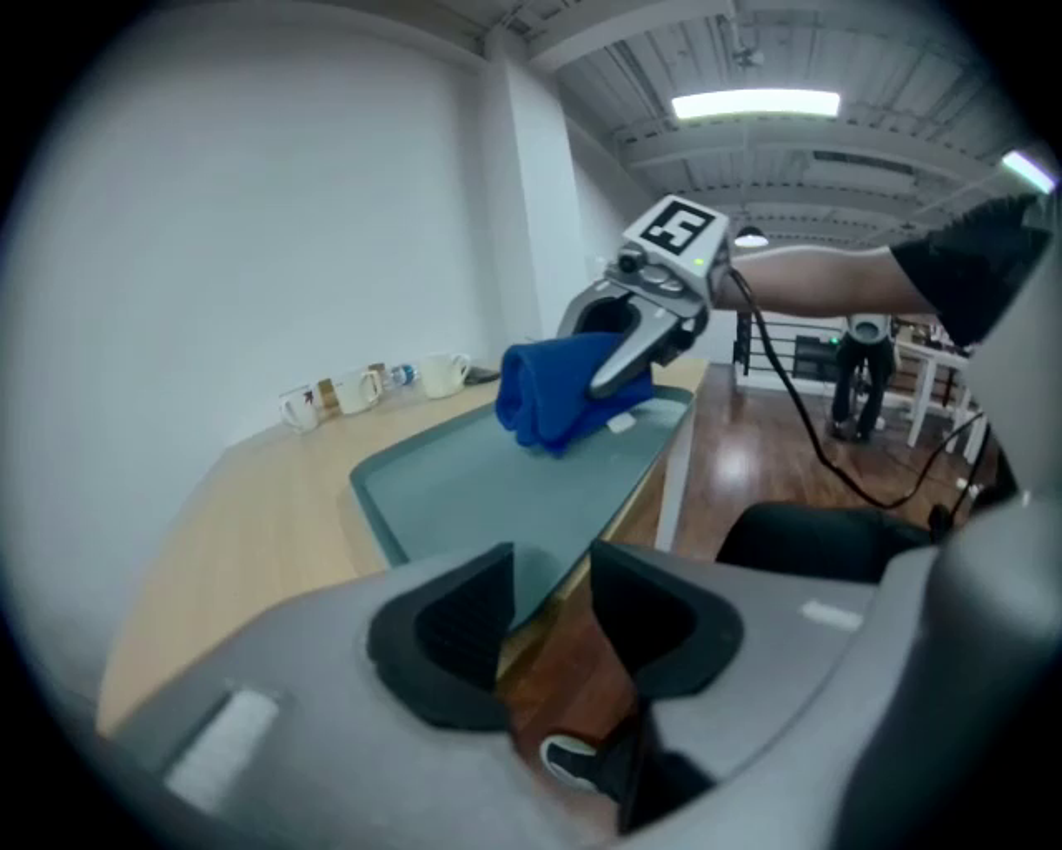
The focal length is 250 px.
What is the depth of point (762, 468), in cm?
105.5
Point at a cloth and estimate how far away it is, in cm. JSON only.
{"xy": [543, 402], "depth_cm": 17.0}
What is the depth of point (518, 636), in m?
0.101
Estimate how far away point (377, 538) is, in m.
0.127
